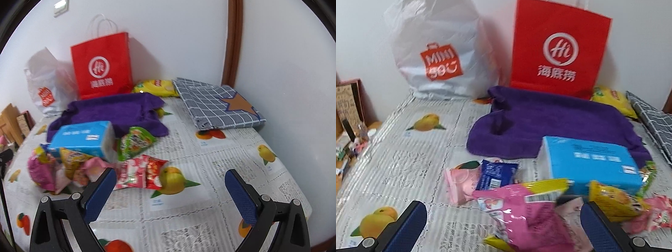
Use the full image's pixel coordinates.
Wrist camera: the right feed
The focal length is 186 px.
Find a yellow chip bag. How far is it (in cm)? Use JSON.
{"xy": [612, 98], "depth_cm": 47.7}
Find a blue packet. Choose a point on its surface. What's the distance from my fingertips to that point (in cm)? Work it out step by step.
Where the fingertips would meet: at (503, 198), depth ≈ 13.1 cm
Blue packet: at (495, 173), depth ≈ 24.1 cm
Forward = object depth - fingertip depth = 24.1 - 13.1 = 11.0 cm
Right of the fingertips ≈ -1.1 cm
Down from the fingertips ≈ -0.3 cm
Straight-line distance = √(forward² + right² + down²) = √(11.0² + (-1.1)² + (-0.3)²) = 11.1 cm
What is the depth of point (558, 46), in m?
0.38
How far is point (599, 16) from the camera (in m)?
0.30
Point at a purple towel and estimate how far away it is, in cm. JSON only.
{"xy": [555, 124], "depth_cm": 39.9}
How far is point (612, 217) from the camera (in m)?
0.19
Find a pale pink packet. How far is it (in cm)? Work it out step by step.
Position in the image: (460, 184)
Edge pixels: (447, 188), (478, 181)
Size in the image = √((478 - 447)² + (188 - 181)²) = 32 px
Real size ≈ 4.2 cm
Distance = focal length · real size / size in the image = 186 · 4.2 / 32 = 24.4 cm
